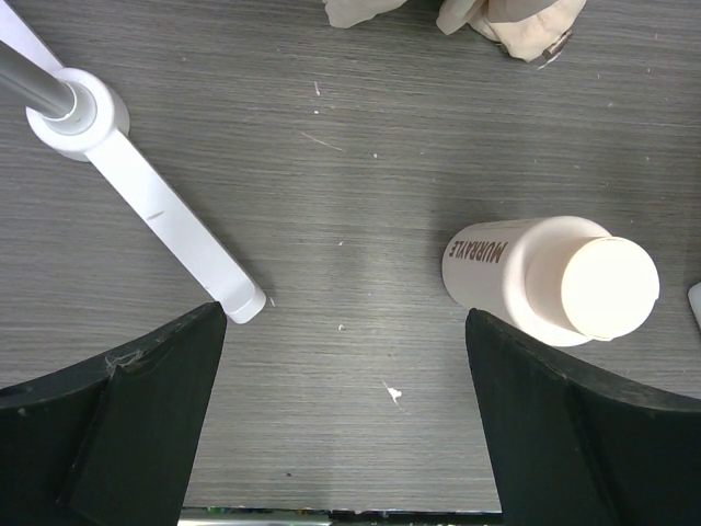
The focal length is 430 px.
Q: For the surface at (679, 296) and the cream bottle at (548, 279), whose distance to the camera is larger?
(A) the surface at (679, 296)
(B) the cream bottle at (548, 279)
A: A
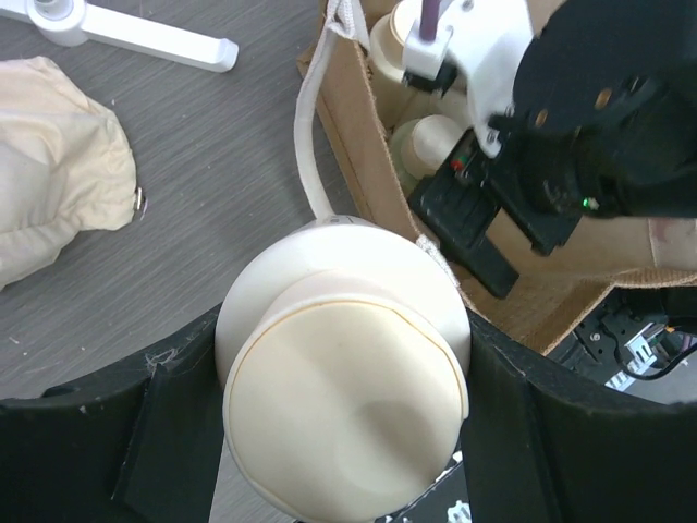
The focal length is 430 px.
Q: For the surface at (665, 386) and the surface at (500, 498), whose distance to the camera is larger?
(A) the surface at (500, 498)
(B) the surface at (665, 386)
A: B
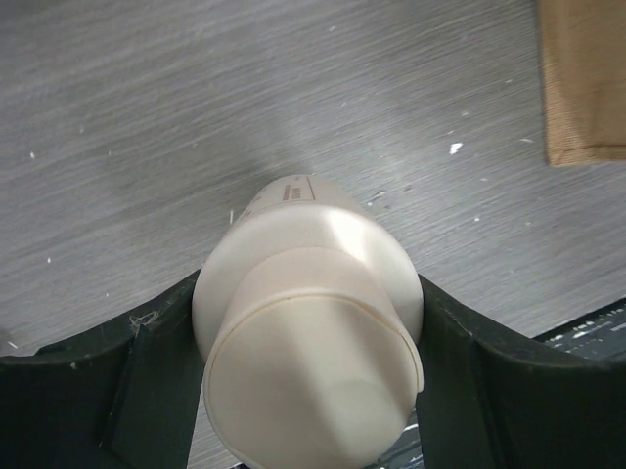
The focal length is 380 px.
Q: For the surface at (218, 420) and the surface at (134, 65), whose distance to the camera is larger?
(A) the surface at (134, 65)
(B) the surface at (218, 420)
A: A
